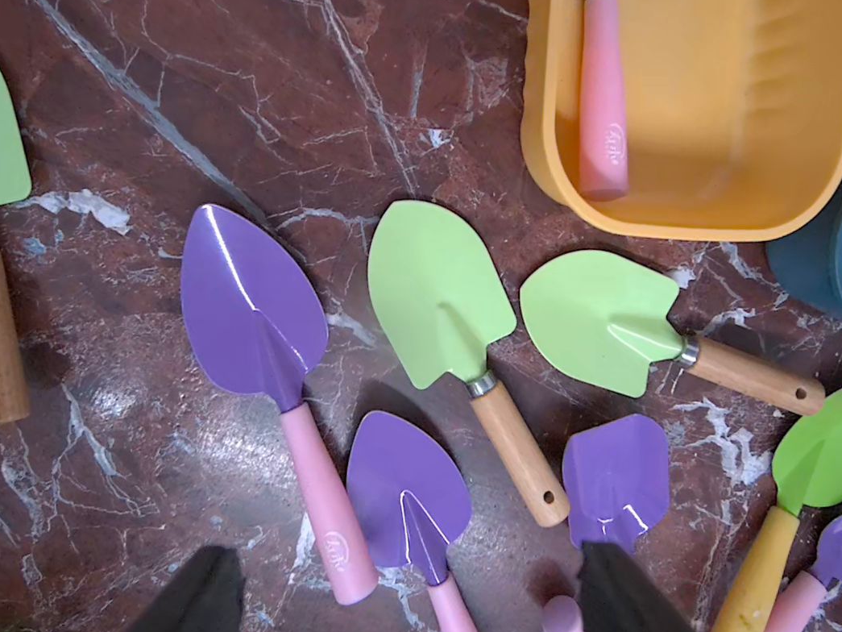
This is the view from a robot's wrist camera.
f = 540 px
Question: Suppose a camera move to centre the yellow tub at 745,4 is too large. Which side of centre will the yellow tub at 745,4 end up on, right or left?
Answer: Left

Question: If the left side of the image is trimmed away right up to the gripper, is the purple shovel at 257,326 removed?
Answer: Yes

